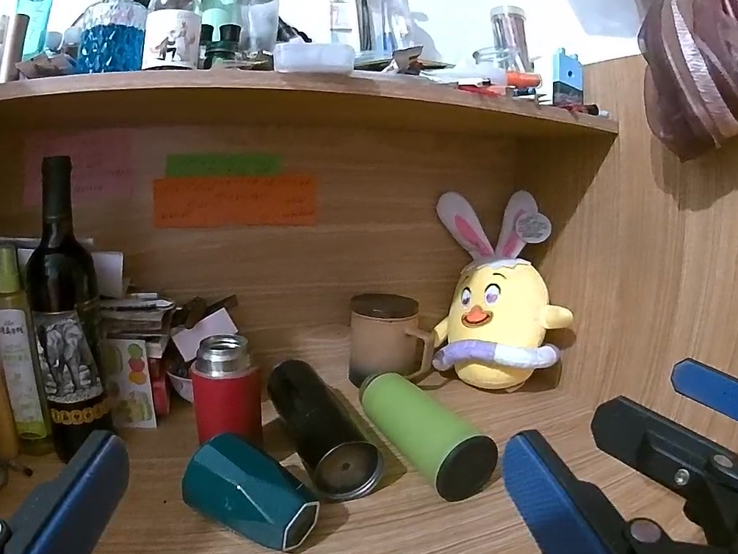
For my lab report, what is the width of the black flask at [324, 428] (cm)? around 6.0 cm
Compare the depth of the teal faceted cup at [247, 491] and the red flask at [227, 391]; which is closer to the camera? the teal faceted cup
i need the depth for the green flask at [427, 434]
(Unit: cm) around 38.1 cm
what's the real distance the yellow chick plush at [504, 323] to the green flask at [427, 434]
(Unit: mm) around 227 mm
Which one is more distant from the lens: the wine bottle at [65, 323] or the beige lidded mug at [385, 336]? the beige lidded mug
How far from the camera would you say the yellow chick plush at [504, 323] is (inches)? around 21.0 in
